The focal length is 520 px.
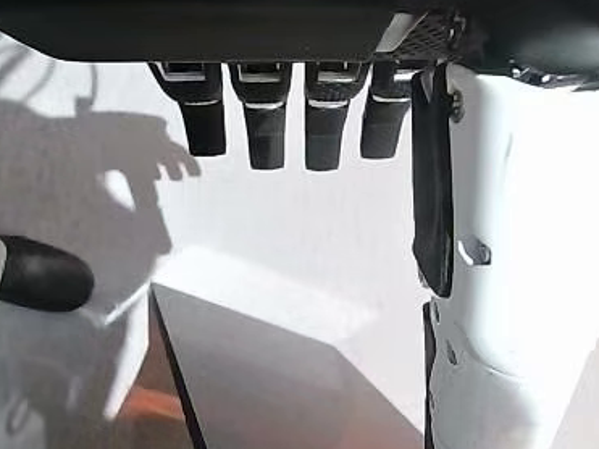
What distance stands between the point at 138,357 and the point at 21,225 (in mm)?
196

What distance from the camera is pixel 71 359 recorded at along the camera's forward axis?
1.914 feet

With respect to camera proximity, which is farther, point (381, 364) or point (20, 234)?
point (381, 364)

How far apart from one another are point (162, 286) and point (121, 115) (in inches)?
8.03

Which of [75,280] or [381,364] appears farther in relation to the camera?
[381,364]

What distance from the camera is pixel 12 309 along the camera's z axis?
555 mm

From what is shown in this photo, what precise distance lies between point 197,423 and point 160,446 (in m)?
0.333

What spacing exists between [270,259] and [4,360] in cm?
31.8

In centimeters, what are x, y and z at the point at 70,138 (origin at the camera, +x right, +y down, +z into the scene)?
(-25.1, -9.5, 57.2)

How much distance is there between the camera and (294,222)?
707 millimetres

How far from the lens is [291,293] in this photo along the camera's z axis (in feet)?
2.326

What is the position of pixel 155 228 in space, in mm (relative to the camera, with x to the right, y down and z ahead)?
(-170, 4, 622)

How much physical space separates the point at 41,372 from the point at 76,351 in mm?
39

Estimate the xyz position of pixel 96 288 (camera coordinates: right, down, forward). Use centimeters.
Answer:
(-22.8, 7.1, 59.3)

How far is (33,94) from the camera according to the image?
0.554 m

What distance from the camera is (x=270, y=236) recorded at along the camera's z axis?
69.3 centimetres

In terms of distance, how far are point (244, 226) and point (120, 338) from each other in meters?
0.197

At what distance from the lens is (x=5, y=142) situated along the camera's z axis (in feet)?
1.782

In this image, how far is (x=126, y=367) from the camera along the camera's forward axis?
0.611m

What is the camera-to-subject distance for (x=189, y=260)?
2.110 feet
